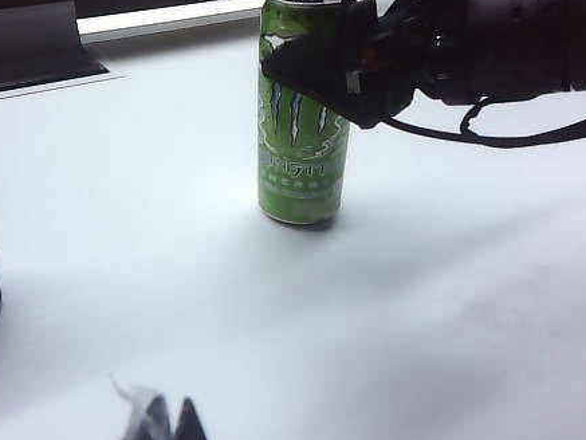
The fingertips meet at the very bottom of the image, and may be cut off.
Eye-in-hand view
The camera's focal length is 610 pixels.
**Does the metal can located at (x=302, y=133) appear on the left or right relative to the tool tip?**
right

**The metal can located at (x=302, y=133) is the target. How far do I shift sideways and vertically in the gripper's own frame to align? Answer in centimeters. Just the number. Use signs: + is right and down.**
5.1, 7.3

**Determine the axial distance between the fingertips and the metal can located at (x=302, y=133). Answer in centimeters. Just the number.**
26.7

